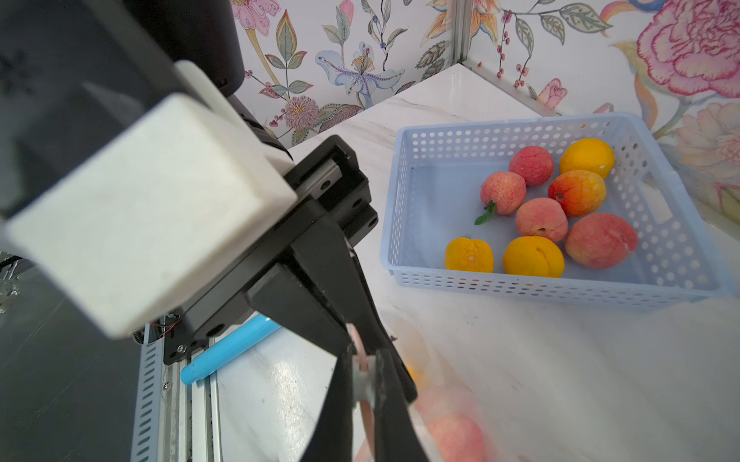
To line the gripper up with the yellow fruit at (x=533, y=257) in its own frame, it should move 208mm right and 90mm down.
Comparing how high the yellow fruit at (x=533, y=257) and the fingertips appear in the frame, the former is higher.
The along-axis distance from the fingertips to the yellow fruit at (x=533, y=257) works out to 204mm.
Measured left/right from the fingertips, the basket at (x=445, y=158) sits 150mm right.
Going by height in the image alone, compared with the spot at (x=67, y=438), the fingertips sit higher.
